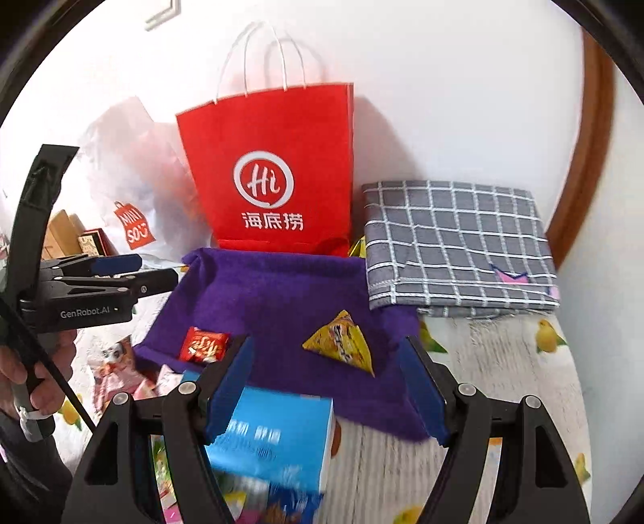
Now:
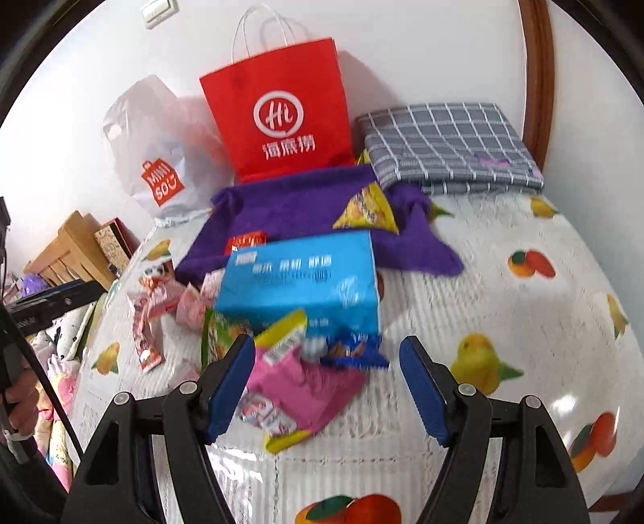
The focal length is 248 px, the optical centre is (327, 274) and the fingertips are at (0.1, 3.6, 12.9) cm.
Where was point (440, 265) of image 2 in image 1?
[407, 431]
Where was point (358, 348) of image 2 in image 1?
[293, 516]
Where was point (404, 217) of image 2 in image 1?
[387, 351]
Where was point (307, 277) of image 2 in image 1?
[251, 451]
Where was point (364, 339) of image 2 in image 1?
[301, 509]
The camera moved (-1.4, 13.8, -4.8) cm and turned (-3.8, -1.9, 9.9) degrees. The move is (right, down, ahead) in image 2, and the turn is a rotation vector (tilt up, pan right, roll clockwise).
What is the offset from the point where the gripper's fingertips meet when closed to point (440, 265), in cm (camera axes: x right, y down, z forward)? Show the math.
Match in image 1: (407, 431)
Lens distortion: too large to triangulate
Depth ≈ 26.0 cm
Right of the camera ≈ 12.7 cm
Down from the camera ≈ -1.0 cm
Offset = (right, down, depth) - fingertips = (12.7, -1.0, 26.0) - (0.1, 3.6, 12.9) = (12.6, -4.6, 13.1) cm
Between the fingers? no
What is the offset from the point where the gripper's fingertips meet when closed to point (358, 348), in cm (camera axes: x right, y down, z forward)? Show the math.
Match in image 1: (293, 516)
Lens distortion: too large to triangulate
Depth ≈ 19.5 cm
Right of the camera ≈ 2.5 cm
Down from the camera ≈ 6.0 cm
Offset = (right, down, depth) - fingertips = (2.5, 6.0, 19.5) - (0.1, 3.6, 12.9) = (2.4, 2.4, 6.6) cm
Between the fingers? no
